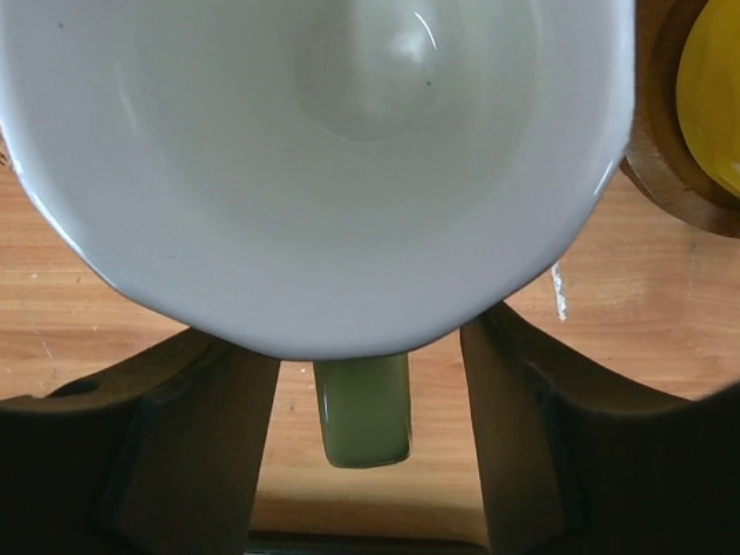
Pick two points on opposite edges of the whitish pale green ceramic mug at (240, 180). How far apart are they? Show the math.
Actual size ≈ 8.6 cm
Edges: (21, 180), (606, 180)
Apparent size = 606 − 21 = 585 px
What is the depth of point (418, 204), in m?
0.089
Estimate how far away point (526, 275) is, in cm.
8.1
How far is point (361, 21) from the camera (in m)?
0.099
